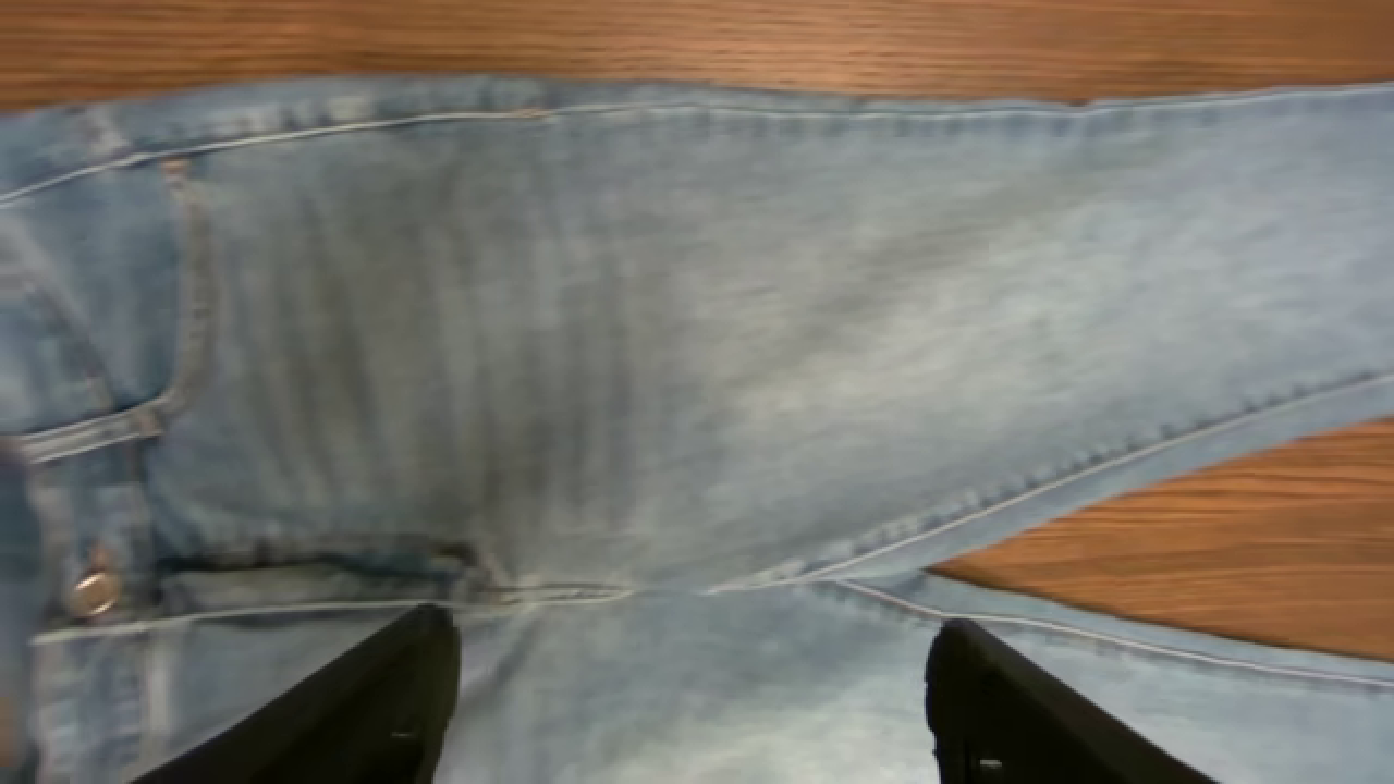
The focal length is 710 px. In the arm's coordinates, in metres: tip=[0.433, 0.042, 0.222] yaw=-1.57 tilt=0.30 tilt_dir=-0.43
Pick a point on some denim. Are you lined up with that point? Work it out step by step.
Denim: at (602, 362)
Where the gripper would land: (631, 376)
Offset right in the image ≈ -0.013 m
Offset up in the image ≈ 0.007 m
Image right, in the arm's axes = (cos(yaw), sin(yaw)) = (cos(-1.57), sin(-1.57)) = (0.001, -1.000)
Image up, in the arm's axes = (-sin(yaw), cos(yaw)) = (1.000, 0.001)
Move = offset right × image right + offset up × image up = -0.013 × (0.001, -1.000) + 0.007 × (1.000, 0.001) = (0.007, 0.013) m
Target = tip + move = (0.433, 0.042) + (0.007, 0.013) = (0.440, 0.055) m
Distance to move = √(0.007² + 0.013²) = 0.015 m
Lined up (within 0.02 m)? 0.015 < 0.02, so yes
